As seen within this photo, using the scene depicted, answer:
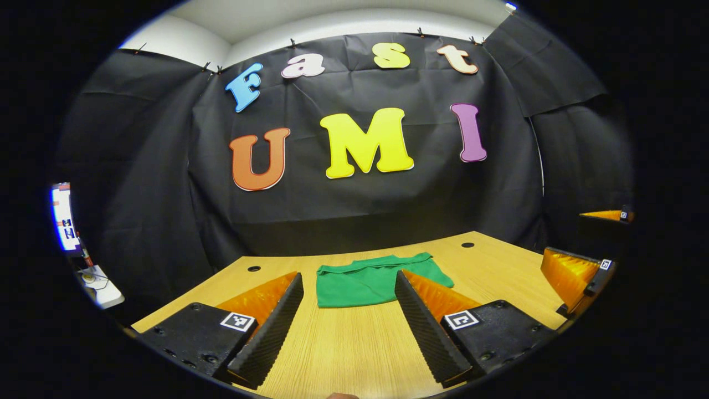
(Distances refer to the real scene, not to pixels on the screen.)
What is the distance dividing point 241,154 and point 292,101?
0.35 meters

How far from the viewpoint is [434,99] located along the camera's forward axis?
625 mm

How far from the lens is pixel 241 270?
506mm

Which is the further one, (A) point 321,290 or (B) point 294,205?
(B) point 294,205

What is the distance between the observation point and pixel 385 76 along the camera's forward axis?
62.6 cm

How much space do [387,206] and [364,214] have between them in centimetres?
9.1

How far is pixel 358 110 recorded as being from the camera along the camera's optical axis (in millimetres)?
635

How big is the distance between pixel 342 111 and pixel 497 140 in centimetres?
76.9

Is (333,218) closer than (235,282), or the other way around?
(235,282)

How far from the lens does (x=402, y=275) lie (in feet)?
0.42

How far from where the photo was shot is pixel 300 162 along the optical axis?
2.108ft

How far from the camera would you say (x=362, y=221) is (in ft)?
2.14

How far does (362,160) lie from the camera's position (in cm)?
64.1

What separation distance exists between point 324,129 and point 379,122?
220 millimetres

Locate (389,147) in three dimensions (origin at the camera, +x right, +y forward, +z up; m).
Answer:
(0.137, 0.639, 0.234)

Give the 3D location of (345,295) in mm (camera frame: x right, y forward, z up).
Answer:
(-18, 367, -251)

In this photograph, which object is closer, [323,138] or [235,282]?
[235,282]

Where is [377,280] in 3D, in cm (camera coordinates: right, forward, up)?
(6.3, 42.8, -23.9)

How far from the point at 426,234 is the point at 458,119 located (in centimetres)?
59.8

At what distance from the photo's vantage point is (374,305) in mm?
319

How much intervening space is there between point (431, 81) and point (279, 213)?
0.98m
